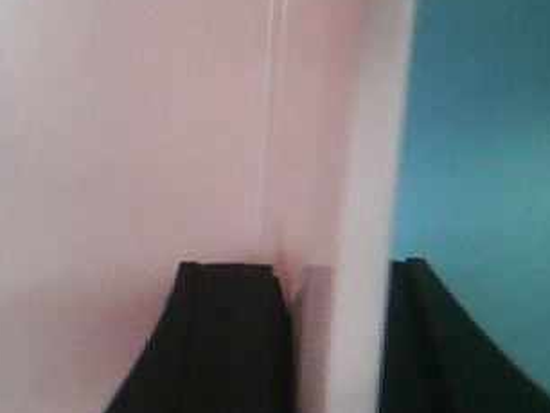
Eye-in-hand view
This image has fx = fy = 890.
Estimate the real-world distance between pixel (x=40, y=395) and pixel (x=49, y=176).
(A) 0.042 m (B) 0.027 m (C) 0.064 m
(A)

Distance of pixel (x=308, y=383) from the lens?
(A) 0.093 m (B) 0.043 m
(A)

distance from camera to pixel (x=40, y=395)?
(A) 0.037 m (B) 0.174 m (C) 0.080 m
(B)

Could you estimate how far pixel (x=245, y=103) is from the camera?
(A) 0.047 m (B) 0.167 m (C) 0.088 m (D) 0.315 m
(B)

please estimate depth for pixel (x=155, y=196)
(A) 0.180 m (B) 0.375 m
(A)

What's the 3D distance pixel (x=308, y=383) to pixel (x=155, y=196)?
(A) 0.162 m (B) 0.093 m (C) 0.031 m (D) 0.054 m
(B)

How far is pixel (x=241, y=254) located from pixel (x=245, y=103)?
0.031 m.

